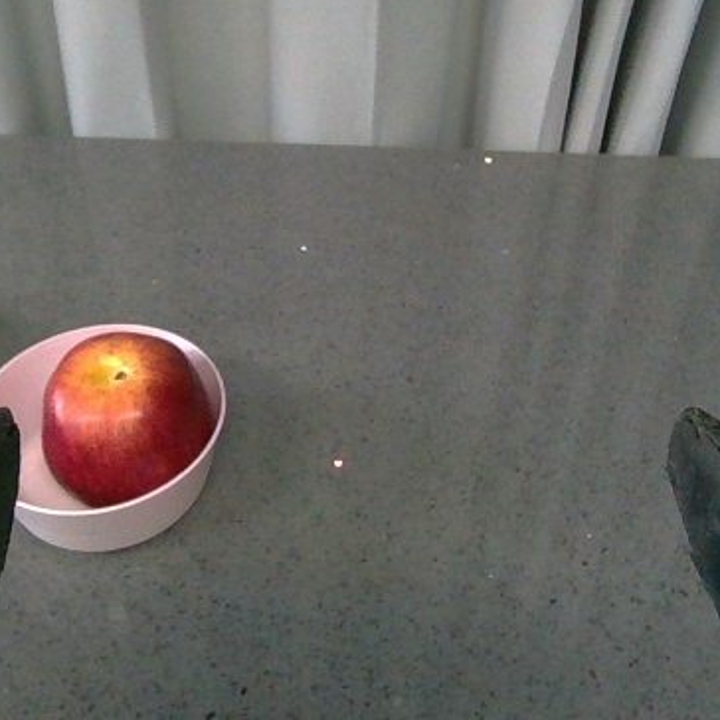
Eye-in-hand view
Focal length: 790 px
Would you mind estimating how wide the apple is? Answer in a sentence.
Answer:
It's about 0.077 meters across.
